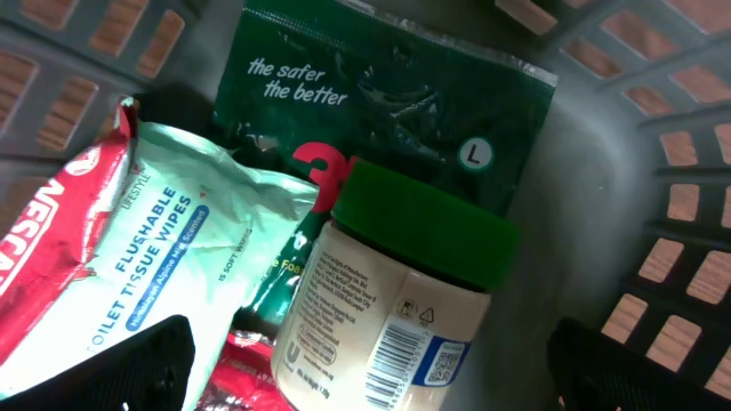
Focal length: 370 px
<question>If the photo is cropped starting at the lower edge, would the dark green packet near (388, 103) be removed before the red Nescafe packet near (34, 308)?</question>
<answer>no</answer>
<question>Suppose a gust pushed the jar near (393, 298) rightward in the camera's view. Would that bring it nearer to the red Nescafe packet near (34, 308) side to side?</question>
<answer>no</answer>
<question>When the red Nescafe packet near (34, 308) is pulled away from the dark green packet near (388, 103), which side of the red Nescafe packet near (34, 308) goes first, left or right?</question>
<answer>left</answer>
